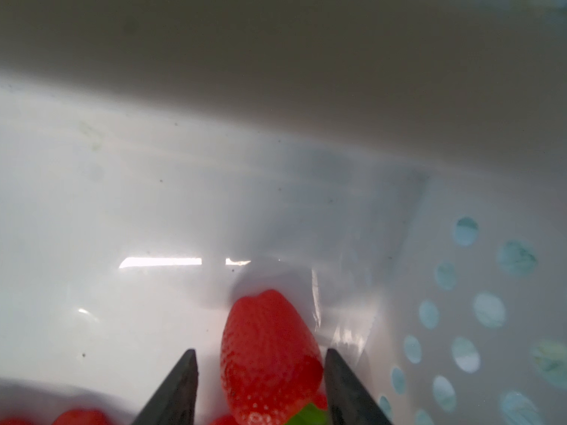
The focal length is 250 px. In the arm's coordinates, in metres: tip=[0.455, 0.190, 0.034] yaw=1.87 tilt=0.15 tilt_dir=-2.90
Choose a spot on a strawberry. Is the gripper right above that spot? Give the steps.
Strawberry: pixel (271, 362)
Spot straight below the gripper: (252, 363)
Gap right in the picture ≈ 0.006 m
Gap up in the picture ≈ 0.011 m
Picture right, in the arm's axes = (cos(yaw), sin(yaw)) = (cos(1.87), sin(1.87)) = (-0.295, 0.956)
Picture up, in the arm's axes = (-sin(yaw), cos(yaw)) = (-0.956, -0.295)
Move = gap right × picture right + gap up × picture up = 0.006 × (-0.295, 0.956) + 0.011 × (-0.956, -0.295) = (-0.012, 0.002) m
Target = tip + move = (0.455, 0.190) + (-0.012, 0.002) = (0.443, 0.192) m
Length of the move = √((-0.012)² + 0.002²) = 0.012 m
Lined up (within 0.02 m)? 0.012 < 0.02, so yes
